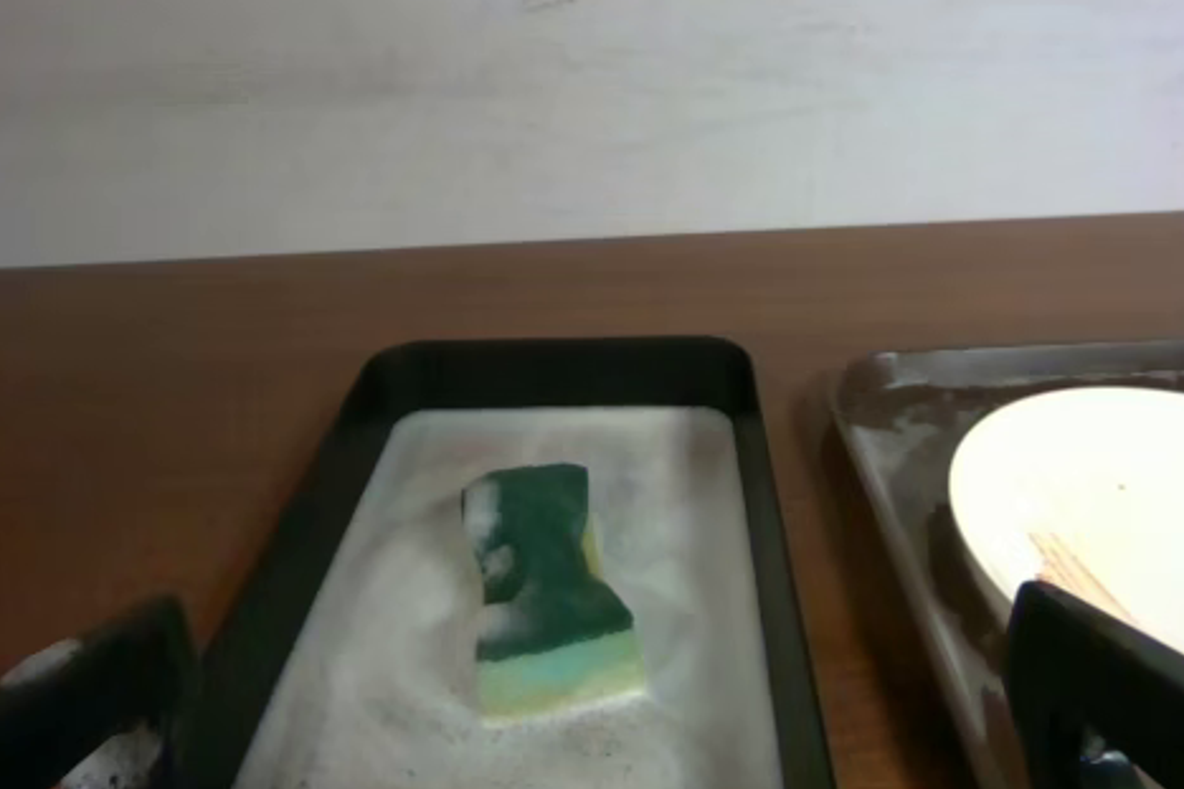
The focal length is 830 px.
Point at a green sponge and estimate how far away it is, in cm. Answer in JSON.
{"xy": [556, 653], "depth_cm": 26.6}
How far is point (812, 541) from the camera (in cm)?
34.2
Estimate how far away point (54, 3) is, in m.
0.54
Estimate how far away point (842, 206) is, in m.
0.61
